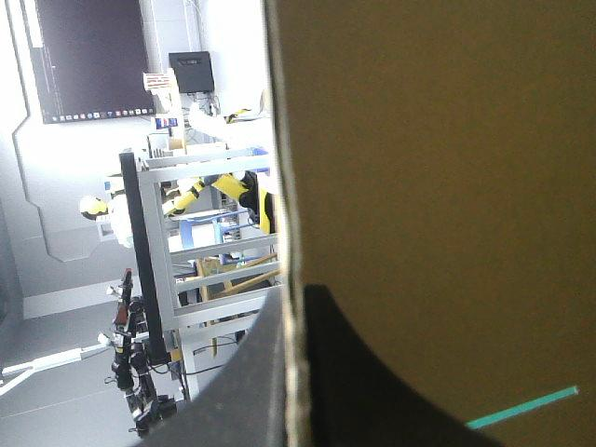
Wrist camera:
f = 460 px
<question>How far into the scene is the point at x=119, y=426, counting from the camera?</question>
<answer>3.91m</answer>
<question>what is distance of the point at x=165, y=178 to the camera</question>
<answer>1.75m</answer>
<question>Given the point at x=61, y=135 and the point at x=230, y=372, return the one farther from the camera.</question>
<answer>The point at x=61, y=135</answer>
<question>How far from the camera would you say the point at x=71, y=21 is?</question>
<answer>5.34m</answer>
